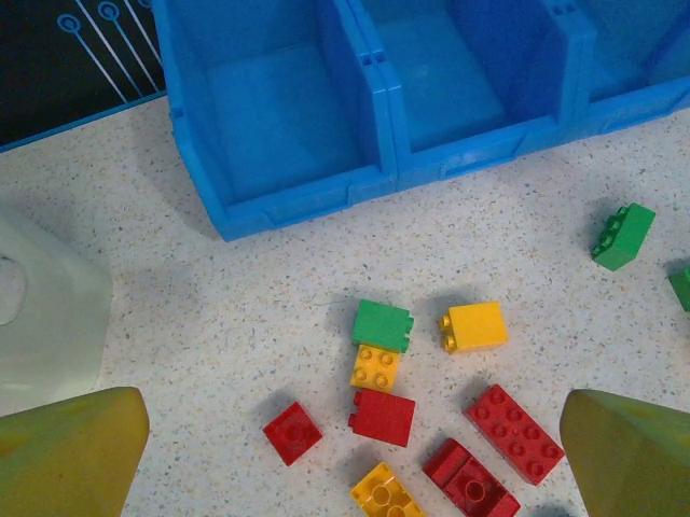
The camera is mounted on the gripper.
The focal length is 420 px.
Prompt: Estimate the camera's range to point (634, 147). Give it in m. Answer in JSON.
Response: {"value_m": 0.398}

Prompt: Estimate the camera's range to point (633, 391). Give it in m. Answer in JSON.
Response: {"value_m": 0.318}

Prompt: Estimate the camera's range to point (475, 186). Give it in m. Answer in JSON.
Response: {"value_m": 0.390}

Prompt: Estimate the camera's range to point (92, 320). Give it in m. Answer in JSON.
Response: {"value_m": 0.336}

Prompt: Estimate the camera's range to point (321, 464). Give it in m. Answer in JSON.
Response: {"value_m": 0.310}

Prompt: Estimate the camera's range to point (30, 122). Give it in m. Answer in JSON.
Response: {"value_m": 0.446}

